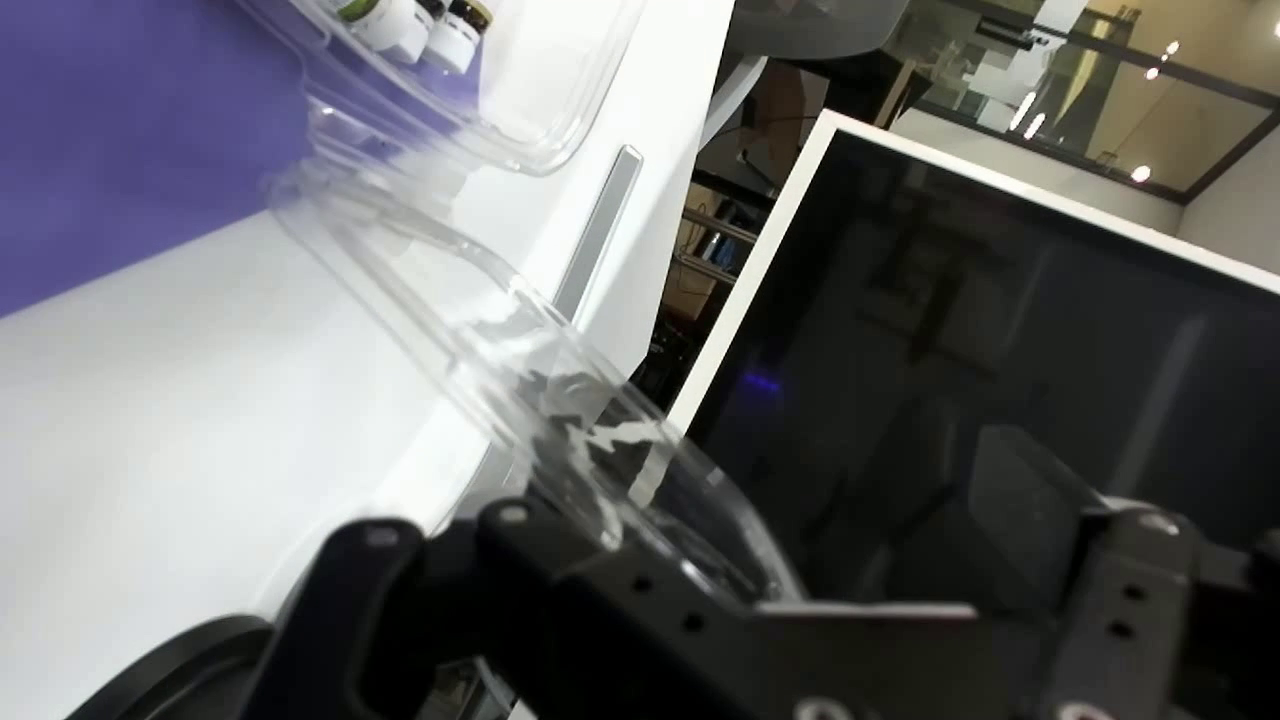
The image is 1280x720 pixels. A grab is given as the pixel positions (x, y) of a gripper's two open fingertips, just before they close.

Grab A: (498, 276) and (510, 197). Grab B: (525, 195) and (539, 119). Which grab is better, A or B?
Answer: B

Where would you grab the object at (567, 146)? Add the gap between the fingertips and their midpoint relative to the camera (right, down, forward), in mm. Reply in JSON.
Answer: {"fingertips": [[521, 187], [532, 129]], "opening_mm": 30, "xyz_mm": [-58, -102, 364]}

